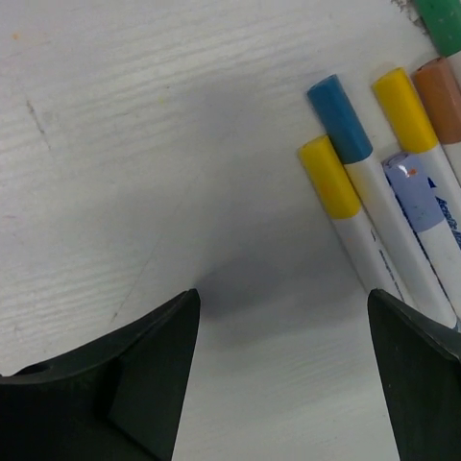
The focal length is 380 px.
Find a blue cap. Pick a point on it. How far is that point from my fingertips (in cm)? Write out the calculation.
Where the fingertips would meet: at (282, 282), depth: about 14.9 cm
Blue cap: at (330, 103), depth: about 13.2 cm
Ahead = object depth - fingertip depth = 13.2 - 14.9 = -1.7 cm
Right of the fingertips: about 1.7 cm
Down from the fingertips: about -6.4 cm
Straight-line distance = sqrt(ahead^2 + right^2 + down^2) = sqrt((-1.7)^2 + 1.7^2 + (-6.4)^2) = 6.8 cm
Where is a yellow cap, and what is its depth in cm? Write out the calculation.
Location: (324, 168)
Edge pixels: (310, 141), (348, 217)
Size in the image = sqrt((348 - 310)^2 + (217 - 141)^2) = 85 px
Real size: about 3.2 cm
Depth = focal length * real size / size in the image = 380 * 3.2 / 85 = 14.3 cm
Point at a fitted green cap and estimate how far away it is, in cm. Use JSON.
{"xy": [446, 19], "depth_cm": 13.0}
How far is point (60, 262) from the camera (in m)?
0.141
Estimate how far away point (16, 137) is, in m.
0.126
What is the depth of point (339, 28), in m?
0.132
